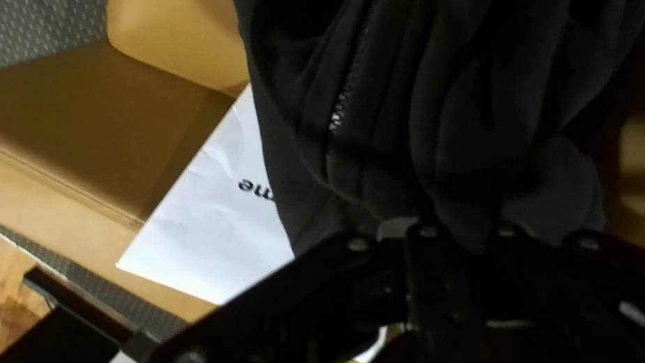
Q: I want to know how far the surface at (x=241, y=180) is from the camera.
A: 20.2 in.
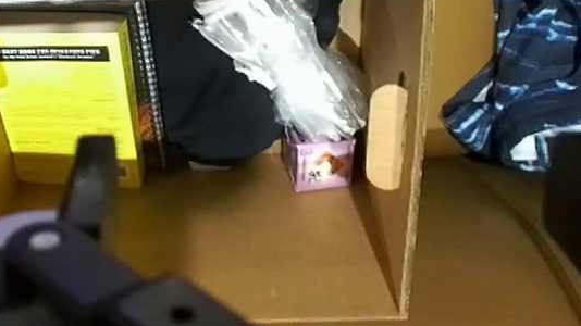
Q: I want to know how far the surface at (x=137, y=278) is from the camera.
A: 4.0 in.
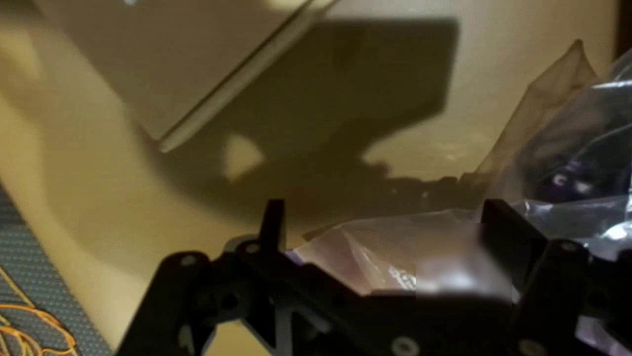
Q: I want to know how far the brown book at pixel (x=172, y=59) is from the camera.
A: 6.1 in.
